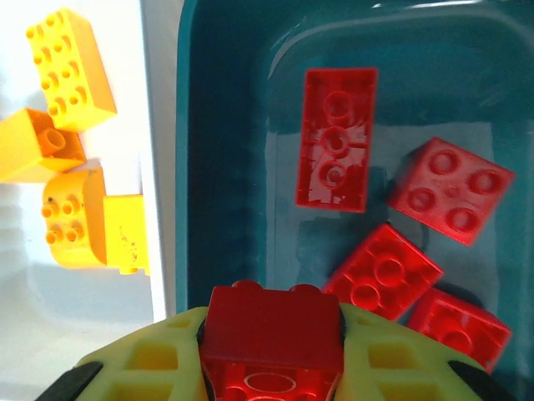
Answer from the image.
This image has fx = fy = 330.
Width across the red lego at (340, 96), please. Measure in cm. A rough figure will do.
3 cm

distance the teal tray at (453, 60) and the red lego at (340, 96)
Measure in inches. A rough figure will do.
2 in

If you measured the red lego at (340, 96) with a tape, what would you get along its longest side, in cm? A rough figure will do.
6 cm

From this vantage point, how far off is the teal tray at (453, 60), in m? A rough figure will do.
0.15 m

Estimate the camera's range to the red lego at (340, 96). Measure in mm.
147 mm

